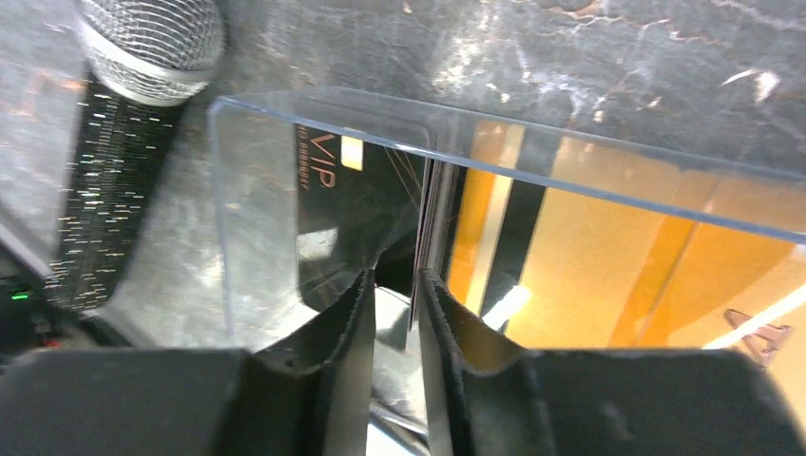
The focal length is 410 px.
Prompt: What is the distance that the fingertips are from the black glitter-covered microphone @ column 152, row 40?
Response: 4.9in

